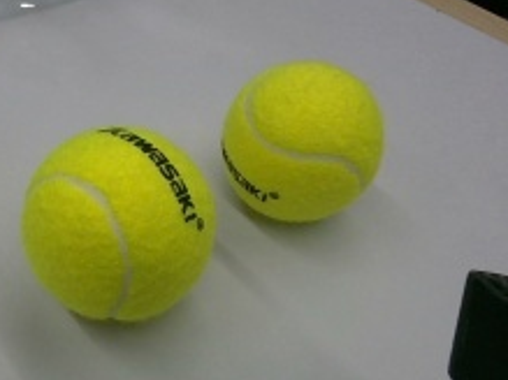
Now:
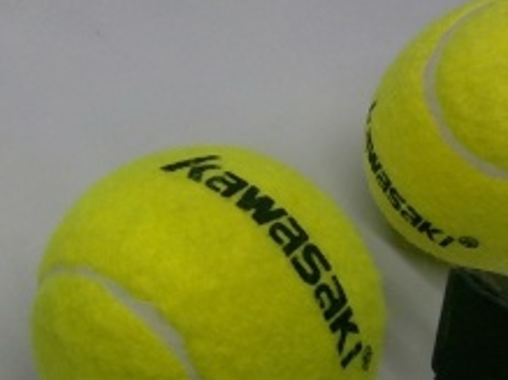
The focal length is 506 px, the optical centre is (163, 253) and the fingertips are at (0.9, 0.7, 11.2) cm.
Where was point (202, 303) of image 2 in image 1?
[116, 181]
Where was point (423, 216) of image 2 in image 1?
[250, 182]
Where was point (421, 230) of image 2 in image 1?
[251, 192]
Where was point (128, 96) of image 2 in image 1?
[72, 121]
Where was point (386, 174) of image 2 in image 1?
[230, 161]
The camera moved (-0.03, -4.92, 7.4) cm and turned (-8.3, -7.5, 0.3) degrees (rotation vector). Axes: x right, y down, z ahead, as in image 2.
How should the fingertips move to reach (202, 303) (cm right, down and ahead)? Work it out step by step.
In image 1: (116, 181)
Lens distortion: small
With the camera's turn undone = (116, 181) rotated by (8.3, 7.5, -0.3) degrees = (181, 104)
Shift in y = 104 − 303 = -199 px
Pixels from centre = 104 − 253 = -149 px
Depth = (focal length × move down − pixels from centre × move ahead) / shift = (506 × (-4.92) − (-149) × 7.4) / (-199) = (-2489.52 − (-1102.6)) / (-199) = -1386.92 / (-199) = 7.0 cm
Right of the camera = (x − centre x) × depth / focal length = (202 − 163) × 7.0 / 506 = 0.5 cm
Down from the camera = (y − centre y) × depth / focal length = (303 − 253) × 7.0 / 506 = 0.7 cm
Offset = (right, down, depth) − fingertips = (0.5, 0.7, 7.0) − (0.9, 0.7, 11.2) = (-0.4, 0.0, -4.2) cm
Is that point where the fingertips would close? maybe
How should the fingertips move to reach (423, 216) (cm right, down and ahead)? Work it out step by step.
In image 1: (250, 182)
Lens distortion: small
With the camera's turn undone = (250, 182) rotated by (8.3, 7.5, -0.3) degrees = (324, 101)
Shift in y = 101 − 216 = -115 px
Pixels from centre = 101 − 253 = -152 px
Depth = (focal length × move down − pixels from centre × move ahead) / shift = (506 × (-4.92) − (-152) × 7.4) / (-115) = (-2489.52 − (-1124.8)) / (-115) = -1364.72 / (-115) = 11.9 cm
Right of the camera = (x − centre x) × depth / focal length = (423 − 163) × 11.9 / 506 = 6.1 cm
Down from the camera = (y − centre y) × depth / focal length = (216 − 253) × 11.9 / 506 = -0.9 cm
Offset = (right, down, depth) − fingertips = (6.1, -0.9, 11.9) − (0.9, 0.7, 11.2) = (5.2, -1.6, 0.7) cm
Is that point where the fingertips would close? no
